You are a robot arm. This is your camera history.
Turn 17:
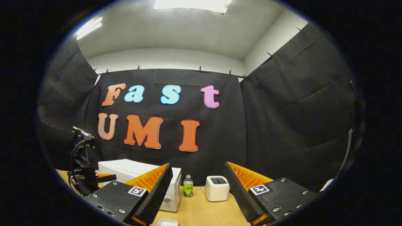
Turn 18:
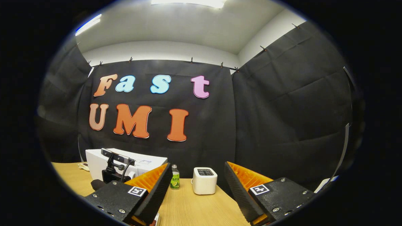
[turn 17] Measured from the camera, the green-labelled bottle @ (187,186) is 0.502 m away.
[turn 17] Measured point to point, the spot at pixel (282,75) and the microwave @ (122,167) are 1.356 m apart.
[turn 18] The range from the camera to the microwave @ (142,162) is 0.412 m.
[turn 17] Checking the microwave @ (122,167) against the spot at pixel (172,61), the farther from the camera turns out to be the spot at pixel (172,61).
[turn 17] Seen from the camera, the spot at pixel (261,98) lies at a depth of 0.932 m.
